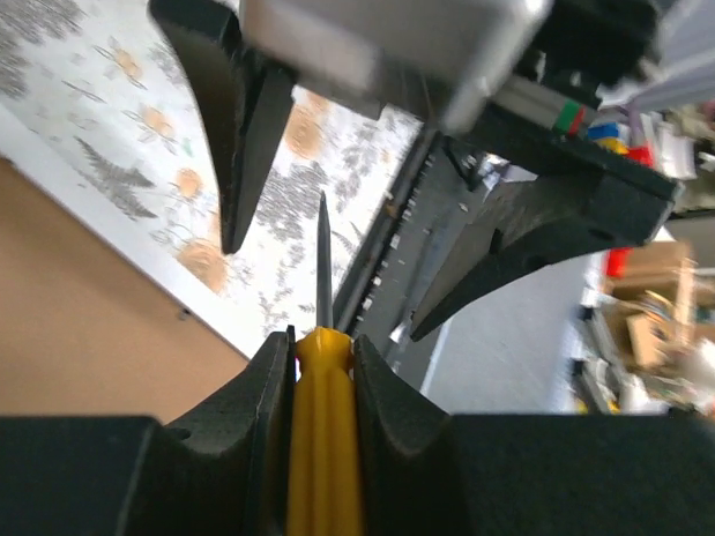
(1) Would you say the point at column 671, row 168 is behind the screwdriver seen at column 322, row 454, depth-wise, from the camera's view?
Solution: Yep.
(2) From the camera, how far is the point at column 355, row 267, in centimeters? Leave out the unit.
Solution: 44.3
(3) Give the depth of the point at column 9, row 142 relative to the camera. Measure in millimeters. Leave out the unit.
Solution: 219
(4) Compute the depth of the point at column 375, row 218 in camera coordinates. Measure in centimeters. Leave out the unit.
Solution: 46.8
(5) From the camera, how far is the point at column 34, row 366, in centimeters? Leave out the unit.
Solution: 22.5
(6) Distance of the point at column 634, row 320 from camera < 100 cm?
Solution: Nope.
